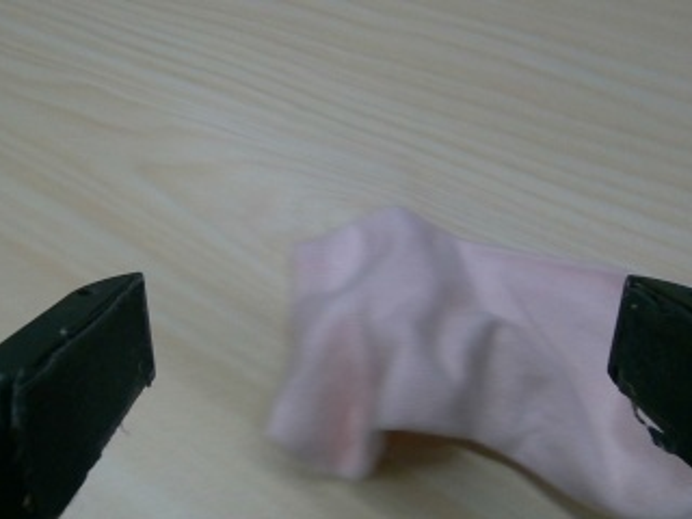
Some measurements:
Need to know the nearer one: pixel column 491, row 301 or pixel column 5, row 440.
Pixel column 5, row 440.
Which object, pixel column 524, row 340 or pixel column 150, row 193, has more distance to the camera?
Pixel column 150, row 193.
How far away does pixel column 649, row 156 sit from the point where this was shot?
0.178 meters.
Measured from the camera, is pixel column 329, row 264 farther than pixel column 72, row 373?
Yes.
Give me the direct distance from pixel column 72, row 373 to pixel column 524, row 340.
0.137 meters.
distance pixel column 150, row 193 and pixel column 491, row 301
0.143 meters.
